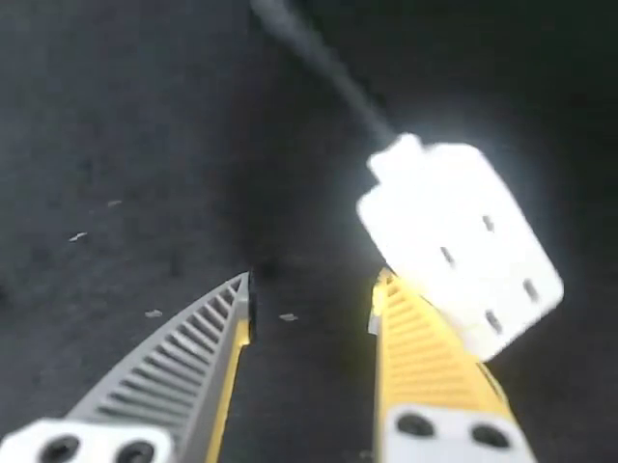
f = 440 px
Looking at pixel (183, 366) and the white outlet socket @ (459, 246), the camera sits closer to pixel (183, 366).
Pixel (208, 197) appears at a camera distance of 12.4 centimetres.
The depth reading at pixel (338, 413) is 15.2 centimetres.
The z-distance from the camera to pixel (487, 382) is 8.7 centimetres.
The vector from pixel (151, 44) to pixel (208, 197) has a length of 4.1 centimetres.
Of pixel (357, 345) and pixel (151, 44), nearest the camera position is pixel (151, 44).
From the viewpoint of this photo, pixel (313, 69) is 11.2 centimetres away.
